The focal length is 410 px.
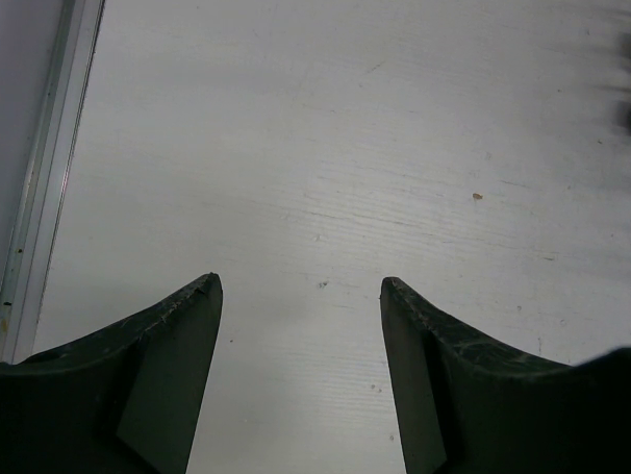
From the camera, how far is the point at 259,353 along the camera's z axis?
0.244 meters

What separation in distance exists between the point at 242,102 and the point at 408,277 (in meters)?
0.152

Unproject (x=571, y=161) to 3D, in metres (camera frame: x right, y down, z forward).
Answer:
(0.181, -0.053, 0.288)

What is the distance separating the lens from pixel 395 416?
0.255 metres

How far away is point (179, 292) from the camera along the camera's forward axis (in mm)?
122

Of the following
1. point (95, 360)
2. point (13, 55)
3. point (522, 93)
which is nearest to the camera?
point (95, 360)

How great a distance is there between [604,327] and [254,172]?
10.35 inches

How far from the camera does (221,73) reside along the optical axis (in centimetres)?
25.1

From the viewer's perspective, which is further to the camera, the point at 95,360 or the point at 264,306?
the point at 264,306

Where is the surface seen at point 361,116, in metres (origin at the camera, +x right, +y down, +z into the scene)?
(0.030, -0.078, 0.264)

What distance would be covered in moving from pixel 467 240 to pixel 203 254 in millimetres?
169

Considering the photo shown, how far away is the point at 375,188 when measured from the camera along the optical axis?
0.262 metres

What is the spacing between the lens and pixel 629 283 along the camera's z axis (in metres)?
0.289

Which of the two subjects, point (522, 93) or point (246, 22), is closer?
point (246, 22)

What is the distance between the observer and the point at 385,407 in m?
0.254

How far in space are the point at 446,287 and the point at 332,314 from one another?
77 millimetres

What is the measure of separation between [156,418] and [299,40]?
23.9 centimetres

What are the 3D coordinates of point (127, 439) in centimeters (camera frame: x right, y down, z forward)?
(-3.6, 3.9, 7.7)

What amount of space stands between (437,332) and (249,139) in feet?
0.635

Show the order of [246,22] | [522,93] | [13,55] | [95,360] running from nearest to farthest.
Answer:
[95,360], [13,55], [246,22], [522,93]

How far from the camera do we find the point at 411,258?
0.263m

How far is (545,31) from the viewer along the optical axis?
0.955 feet
